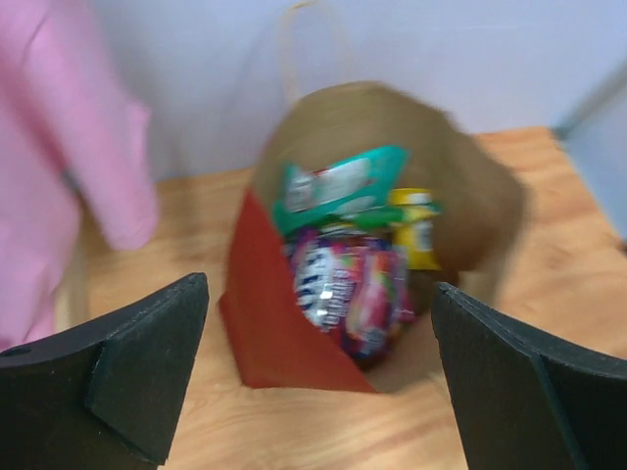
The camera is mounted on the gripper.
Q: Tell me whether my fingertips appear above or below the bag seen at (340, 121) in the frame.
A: below
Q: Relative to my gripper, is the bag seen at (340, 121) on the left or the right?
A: right
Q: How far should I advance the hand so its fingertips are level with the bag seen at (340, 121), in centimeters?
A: roughly 29.6 centimeters
